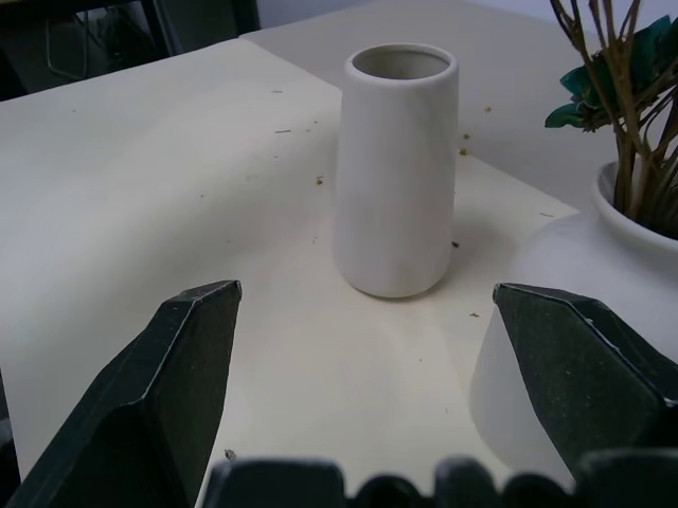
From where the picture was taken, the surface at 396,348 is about 0.25 m away.
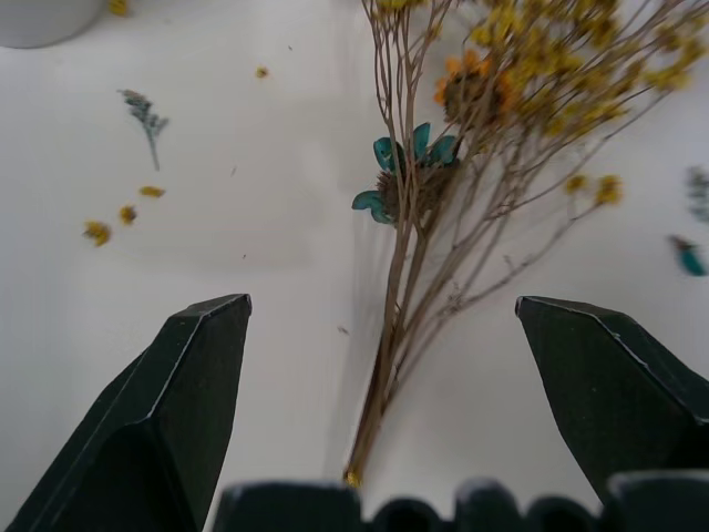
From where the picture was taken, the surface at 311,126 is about 0.21 m away.
